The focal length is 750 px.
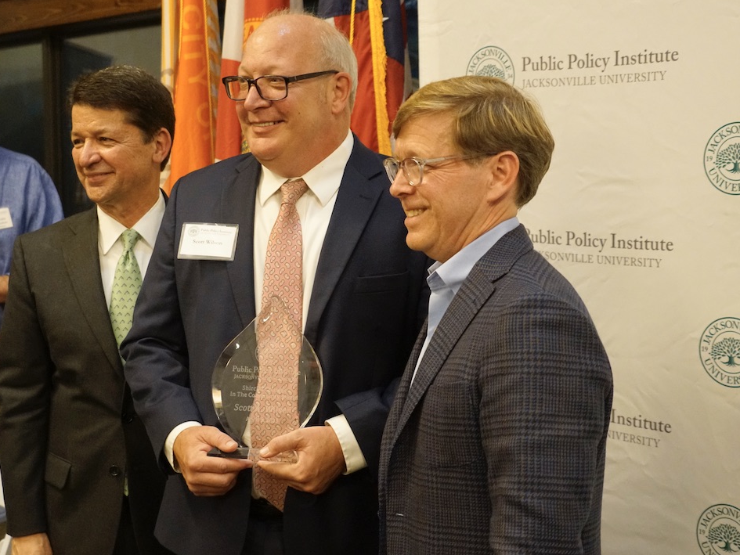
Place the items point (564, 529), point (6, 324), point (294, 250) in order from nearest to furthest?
point (564, 529)
point (294, 250)
point (6, 324)

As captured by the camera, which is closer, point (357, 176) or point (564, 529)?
point (564, 529)

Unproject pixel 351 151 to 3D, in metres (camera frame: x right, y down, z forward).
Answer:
(-0.04, -0.29, 1.70)

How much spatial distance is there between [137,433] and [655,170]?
4.64 feet

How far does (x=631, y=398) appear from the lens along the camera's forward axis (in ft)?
6.08

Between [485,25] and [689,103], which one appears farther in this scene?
[485,25]

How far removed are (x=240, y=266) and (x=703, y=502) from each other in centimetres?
119

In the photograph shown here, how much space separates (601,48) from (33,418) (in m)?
1.70

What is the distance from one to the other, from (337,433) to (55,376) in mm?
882

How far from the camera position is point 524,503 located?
1.03m

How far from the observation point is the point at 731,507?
1697mm

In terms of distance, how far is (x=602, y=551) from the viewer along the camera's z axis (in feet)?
6.26

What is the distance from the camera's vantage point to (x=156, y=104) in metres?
2.06

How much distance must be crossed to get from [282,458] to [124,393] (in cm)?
61

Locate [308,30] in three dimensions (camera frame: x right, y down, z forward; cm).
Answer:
(-14, -54, 165)

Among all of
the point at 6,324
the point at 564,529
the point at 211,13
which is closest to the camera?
the point at 564,529

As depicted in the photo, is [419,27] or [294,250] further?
[419,27]

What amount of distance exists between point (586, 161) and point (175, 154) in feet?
5.34

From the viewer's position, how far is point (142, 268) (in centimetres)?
197

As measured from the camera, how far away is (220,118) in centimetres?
282

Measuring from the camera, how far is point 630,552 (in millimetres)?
1859

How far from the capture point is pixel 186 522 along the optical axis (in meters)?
1.56

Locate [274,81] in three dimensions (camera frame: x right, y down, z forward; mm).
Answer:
(-206, -421, 1610)
